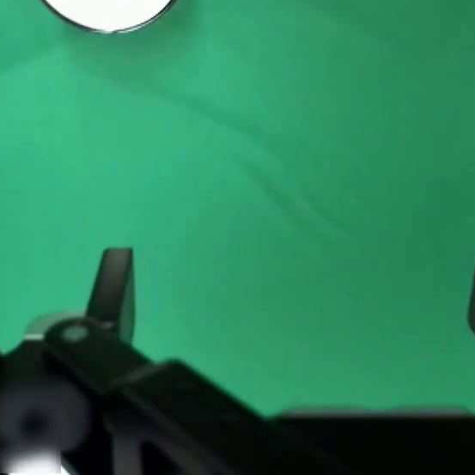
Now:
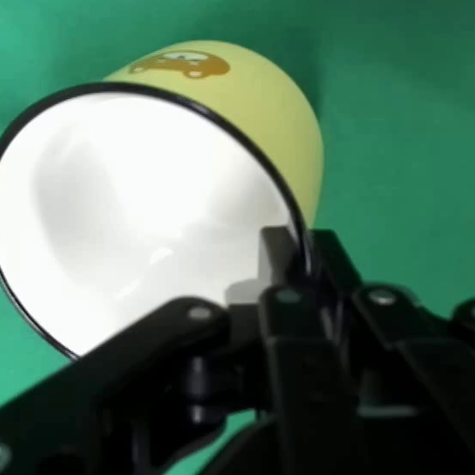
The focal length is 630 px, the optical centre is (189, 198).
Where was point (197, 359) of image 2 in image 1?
on the gripper
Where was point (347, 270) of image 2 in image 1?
on the gripper
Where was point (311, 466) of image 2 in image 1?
on the gripper
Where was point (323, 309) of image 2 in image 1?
on the gripper
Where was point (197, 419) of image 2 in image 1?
on the gripper
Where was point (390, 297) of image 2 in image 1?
on the gripper
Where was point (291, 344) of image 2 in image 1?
on the gripper
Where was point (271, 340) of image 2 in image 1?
on the gripper
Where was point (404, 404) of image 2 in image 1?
on the gripper
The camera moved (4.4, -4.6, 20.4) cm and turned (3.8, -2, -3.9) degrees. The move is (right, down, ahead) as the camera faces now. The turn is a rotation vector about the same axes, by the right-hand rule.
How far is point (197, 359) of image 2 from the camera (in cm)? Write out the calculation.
In image 1: it moves with the camera, so can't triangulate
Depth ≈ 11.5 cm
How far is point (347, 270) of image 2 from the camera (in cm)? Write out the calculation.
In image 1: it moves with the camera, so can't triangulate
Depth ≈ 14.4 cm
